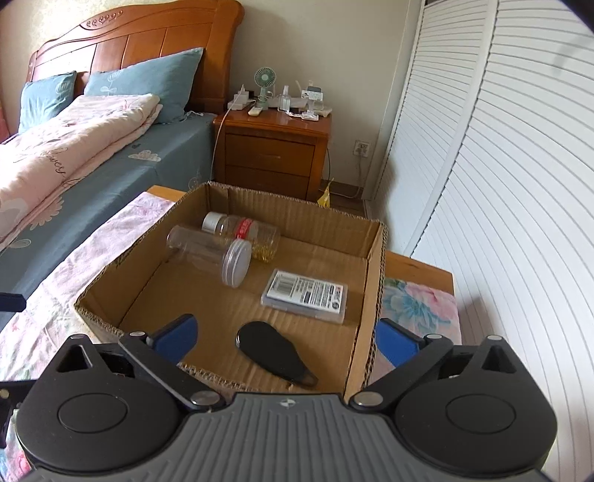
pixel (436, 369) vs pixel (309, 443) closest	Pixel (309, 443).
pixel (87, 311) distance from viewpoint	18.6cm.
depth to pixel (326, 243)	37.1cm.
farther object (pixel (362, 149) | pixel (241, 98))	Pixel (362, 149).
